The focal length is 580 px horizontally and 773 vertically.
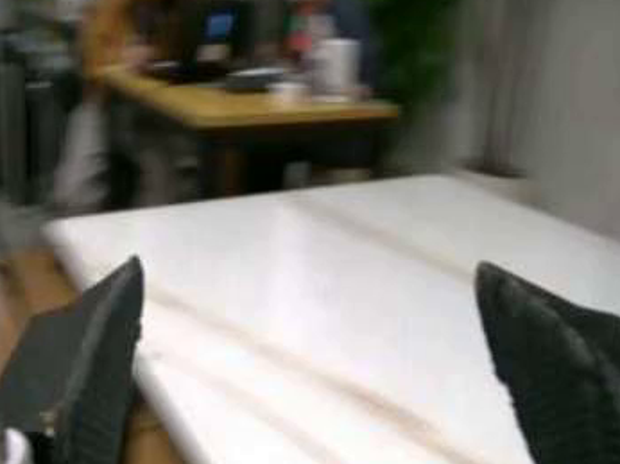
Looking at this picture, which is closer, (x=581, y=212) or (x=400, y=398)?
(x=400, y=398)

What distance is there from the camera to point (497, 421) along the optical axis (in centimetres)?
48.2

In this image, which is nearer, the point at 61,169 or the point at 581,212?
the point at 61,169

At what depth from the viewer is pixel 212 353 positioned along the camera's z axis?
526 mm

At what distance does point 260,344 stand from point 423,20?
2.402m

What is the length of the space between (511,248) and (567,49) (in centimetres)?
203.8

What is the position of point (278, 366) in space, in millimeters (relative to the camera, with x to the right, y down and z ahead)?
(-29, 91, 518)

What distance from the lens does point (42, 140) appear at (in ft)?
7.789

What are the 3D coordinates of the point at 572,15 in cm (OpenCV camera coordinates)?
(109.9, -68.2, 260.9)

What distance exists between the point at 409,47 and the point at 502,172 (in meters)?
0.601

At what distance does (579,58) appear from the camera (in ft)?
8.504

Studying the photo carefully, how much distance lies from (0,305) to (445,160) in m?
2.218

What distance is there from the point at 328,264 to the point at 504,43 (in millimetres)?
2192

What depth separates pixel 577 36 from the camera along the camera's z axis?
8.509 feet

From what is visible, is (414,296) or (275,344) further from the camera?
(414,296)

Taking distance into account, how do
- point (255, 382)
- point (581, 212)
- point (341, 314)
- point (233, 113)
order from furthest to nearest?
point (581, 212), point (233, 113), point (341, 314), point (255, 382)

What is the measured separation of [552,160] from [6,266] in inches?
98.89

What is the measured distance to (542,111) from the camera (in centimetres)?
274.9

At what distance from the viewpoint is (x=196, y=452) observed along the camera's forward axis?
16.03 inches

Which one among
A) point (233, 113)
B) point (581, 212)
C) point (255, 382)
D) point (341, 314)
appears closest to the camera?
point (255, 382)

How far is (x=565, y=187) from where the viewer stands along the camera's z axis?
2669 mm

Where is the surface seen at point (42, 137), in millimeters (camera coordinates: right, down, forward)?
(-1137, -307, 2370)

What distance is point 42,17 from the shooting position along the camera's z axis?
2999 mm
